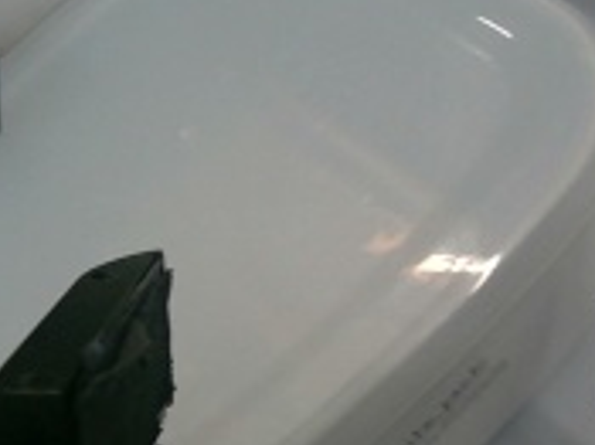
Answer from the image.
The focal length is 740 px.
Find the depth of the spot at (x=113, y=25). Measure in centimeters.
Roughly 15.6 centimeters.
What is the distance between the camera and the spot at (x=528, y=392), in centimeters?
Around 15.1 centimeters.
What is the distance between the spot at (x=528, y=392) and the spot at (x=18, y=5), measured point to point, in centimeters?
26.1 centimeters
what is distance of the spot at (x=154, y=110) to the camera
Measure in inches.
5.6 inches, roughly.
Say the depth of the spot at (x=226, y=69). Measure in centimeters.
14.0 centimeters.
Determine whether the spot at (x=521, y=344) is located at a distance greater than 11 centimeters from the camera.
Yes.
